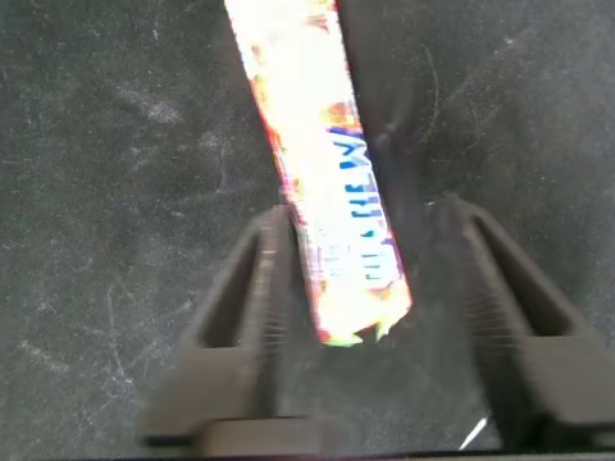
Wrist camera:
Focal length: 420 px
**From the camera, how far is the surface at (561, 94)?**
16.4 centimetres from the camera.

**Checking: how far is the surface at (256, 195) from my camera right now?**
Roughly 13.5 centimetres from the viewpoint.

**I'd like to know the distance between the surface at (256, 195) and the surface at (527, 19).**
Around 12.5 centimetres, point to point.

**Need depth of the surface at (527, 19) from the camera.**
The camera is 15.4 centimetres from the surface at (527, 19).

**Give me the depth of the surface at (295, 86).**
The depth is 11.6 centimetres.

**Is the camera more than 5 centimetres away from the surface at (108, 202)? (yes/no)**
Yes

